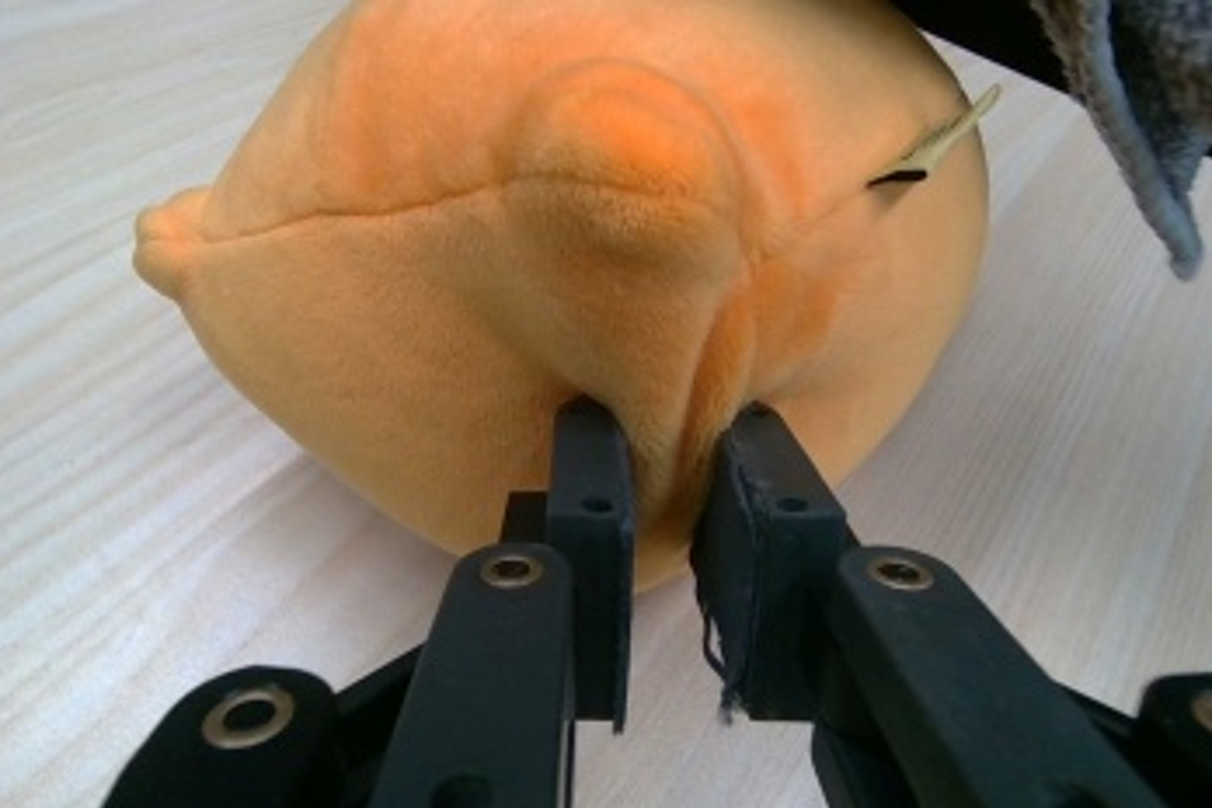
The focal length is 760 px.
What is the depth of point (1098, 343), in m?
0.228
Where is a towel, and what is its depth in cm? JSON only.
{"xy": [1196, 74], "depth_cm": 10.8}
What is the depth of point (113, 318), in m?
0.188
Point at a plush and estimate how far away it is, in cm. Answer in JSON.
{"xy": [541, 207], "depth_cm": 8.0}
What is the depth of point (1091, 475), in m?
0.196
